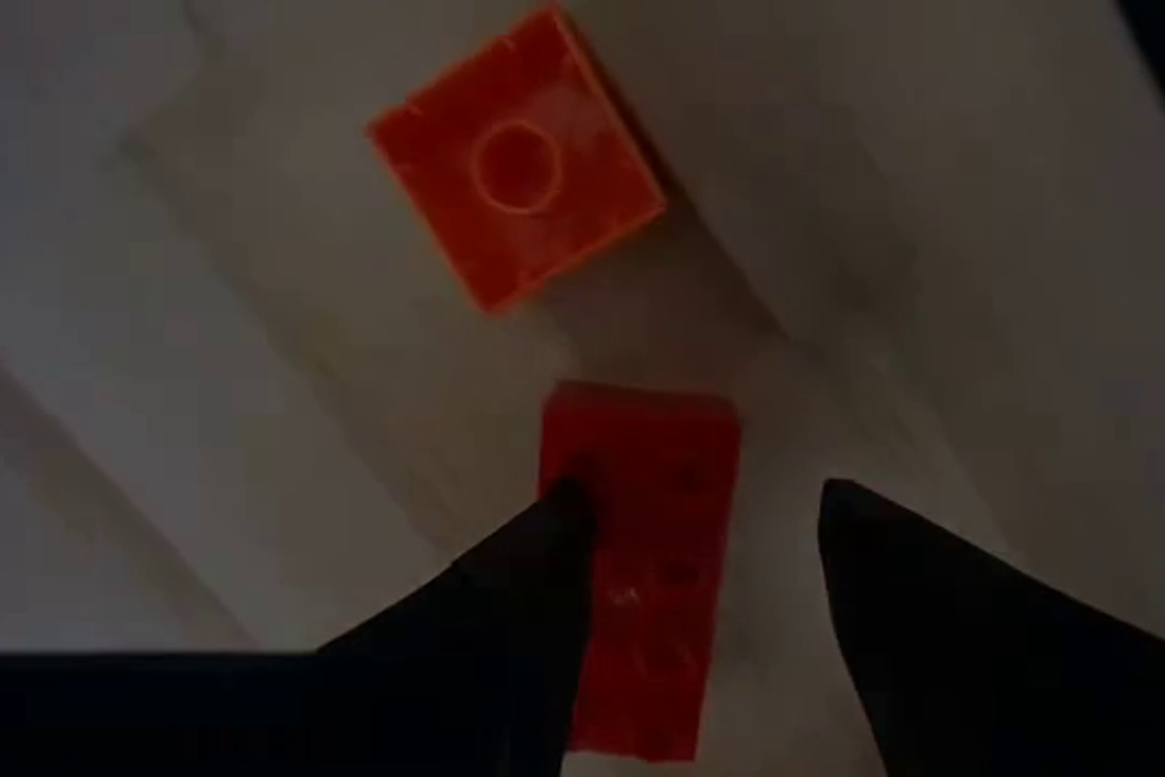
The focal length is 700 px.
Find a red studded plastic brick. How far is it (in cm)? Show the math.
Location: (505, 143)
Edges: (461, 65), (584, 260)
Apparent size = √((584 − 461)² + (260 − 65)²) = 231 px
Real size ≈ 3.1 cm
Depth = focal length × real size ÷ apparent size = 700 × 3.1 ÷ 231 = 9.4 cm
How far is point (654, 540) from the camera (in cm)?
11.3
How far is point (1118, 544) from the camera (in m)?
0.132
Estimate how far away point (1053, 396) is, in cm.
12.5
